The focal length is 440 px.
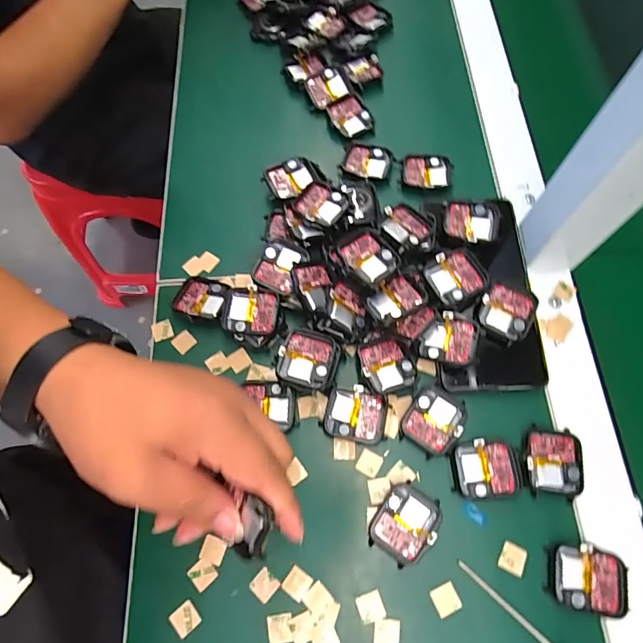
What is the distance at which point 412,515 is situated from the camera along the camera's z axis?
0.291 metres

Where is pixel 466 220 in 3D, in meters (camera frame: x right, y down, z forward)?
(0.117, -0.082, 0.356)

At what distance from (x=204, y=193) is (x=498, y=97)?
2.369ft

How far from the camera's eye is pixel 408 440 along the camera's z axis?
0.315 m

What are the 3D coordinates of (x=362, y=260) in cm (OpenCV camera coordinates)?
(3.0, -4.6, 32.9)

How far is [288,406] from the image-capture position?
323mm

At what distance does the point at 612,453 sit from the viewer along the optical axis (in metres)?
0.311

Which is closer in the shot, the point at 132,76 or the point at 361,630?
the point at 361,630

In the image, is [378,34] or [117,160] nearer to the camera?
[378,34]

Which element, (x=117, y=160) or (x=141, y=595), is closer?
(x=141, y=595)

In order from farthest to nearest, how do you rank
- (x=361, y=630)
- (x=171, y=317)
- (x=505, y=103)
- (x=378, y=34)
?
(x=505, y=103) > (x=378, y=34) > (x=171, y=317) > (x=361, y=630)

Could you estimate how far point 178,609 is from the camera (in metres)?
0.280

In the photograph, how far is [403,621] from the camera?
10.85 inches

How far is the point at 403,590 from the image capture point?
28.1 cm

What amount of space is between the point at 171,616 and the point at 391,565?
14.4 centimetres

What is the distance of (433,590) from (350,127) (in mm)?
383

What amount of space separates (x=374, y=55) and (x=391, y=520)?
421 millimetres

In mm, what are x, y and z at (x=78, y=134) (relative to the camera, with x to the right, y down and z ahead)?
(-331, -255, 598)

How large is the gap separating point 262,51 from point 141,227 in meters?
0.544

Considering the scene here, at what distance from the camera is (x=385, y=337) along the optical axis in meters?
0.326

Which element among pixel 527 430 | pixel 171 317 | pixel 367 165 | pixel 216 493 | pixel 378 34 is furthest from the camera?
pixel 378 34

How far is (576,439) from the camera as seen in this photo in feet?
1.002

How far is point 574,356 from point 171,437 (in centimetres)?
29.3
